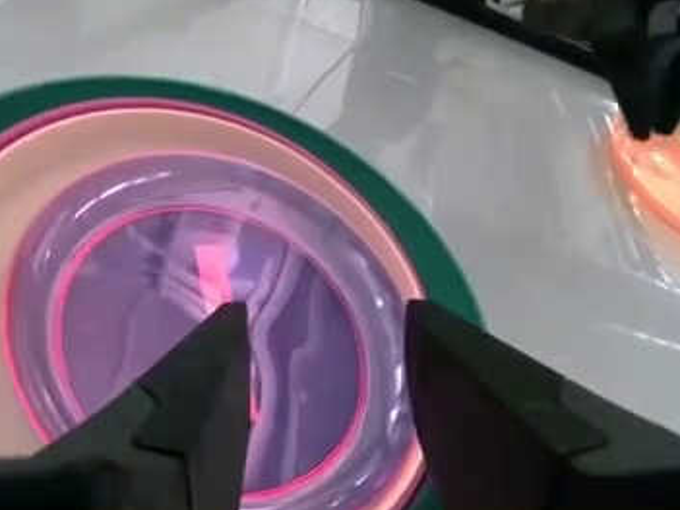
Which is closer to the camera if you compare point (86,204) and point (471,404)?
Point (471,404) is nearer.
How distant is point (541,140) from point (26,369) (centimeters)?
41.1 centimeters
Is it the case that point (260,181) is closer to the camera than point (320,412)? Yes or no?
no
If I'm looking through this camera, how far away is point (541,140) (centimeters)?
Maybe 49.2 centimeters.
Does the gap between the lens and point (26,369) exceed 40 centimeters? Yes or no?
no
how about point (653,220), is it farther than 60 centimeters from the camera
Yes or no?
no
